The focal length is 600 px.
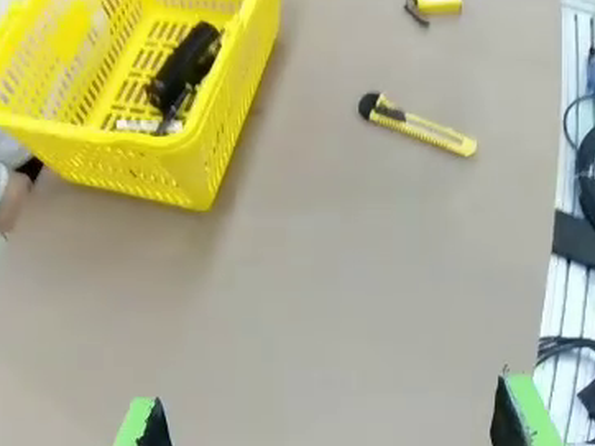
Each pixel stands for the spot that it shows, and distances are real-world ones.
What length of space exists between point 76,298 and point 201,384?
170 mm

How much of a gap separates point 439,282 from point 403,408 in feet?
0.44

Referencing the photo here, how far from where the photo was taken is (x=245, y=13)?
52.1cm

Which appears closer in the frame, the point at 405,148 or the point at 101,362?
the point at 101,362

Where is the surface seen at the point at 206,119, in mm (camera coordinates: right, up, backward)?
(-74, 84, -476)

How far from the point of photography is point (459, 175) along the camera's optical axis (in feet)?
2.11

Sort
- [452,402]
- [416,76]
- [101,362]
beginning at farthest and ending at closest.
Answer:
[416,76] > [101,362] > [452,402]

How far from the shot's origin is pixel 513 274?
0.59m

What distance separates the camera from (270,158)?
2.193ft

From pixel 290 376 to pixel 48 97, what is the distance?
398 mm

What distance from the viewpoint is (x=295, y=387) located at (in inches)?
21.96

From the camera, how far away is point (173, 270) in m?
0.62

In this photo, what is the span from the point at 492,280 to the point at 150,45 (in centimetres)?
51.9

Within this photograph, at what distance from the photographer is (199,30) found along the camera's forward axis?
0.68m

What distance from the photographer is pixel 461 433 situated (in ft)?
1.73

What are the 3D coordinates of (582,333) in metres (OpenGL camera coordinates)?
(0.369, -0.142, -0.700)

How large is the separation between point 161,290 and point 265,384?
14.8 cm

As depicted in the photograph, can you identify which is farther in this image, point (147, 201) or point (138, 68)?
point (138, 68)

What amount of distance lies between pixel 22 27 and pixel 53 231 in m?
0.23

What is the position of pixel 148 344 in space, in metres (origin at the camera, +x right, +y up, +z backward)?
(-0.151, -0.124, -0.585)

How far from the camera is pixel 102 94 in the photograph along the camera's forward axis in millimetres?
709

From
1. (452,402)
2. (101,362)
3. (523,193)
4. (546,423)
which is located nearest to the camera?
(546,423)

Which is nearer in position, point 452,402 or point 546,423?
point 546,423
